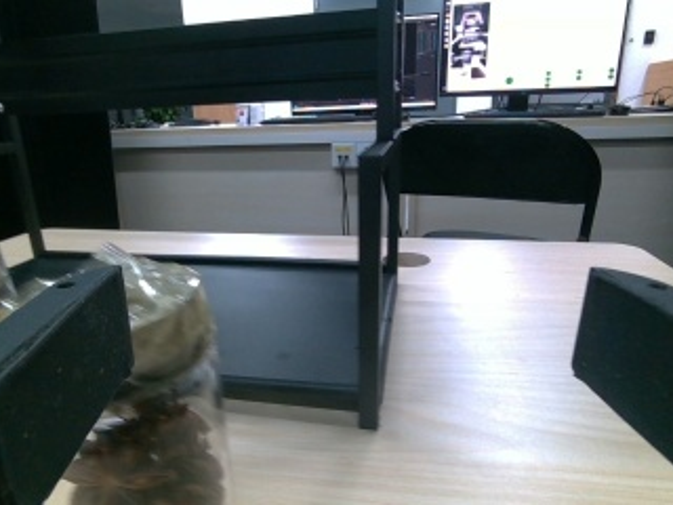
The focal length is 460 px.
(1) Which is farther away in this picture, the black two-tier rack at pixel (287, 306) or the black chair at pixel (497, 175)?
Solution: black chair
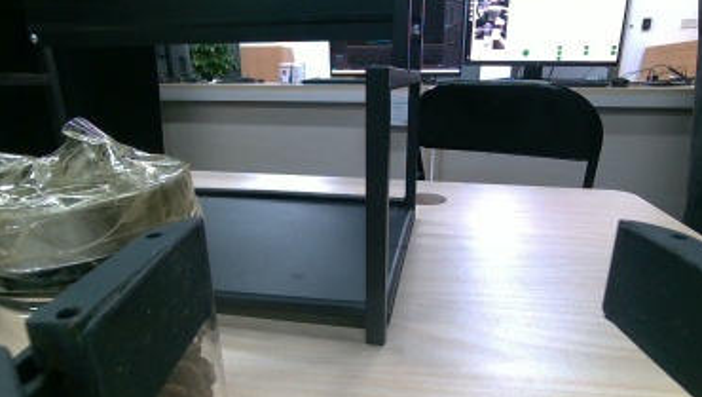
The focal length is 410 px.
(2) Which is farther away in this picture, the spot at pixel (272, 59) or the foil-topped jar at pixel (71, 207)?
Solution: spot at pixel (272, 59)
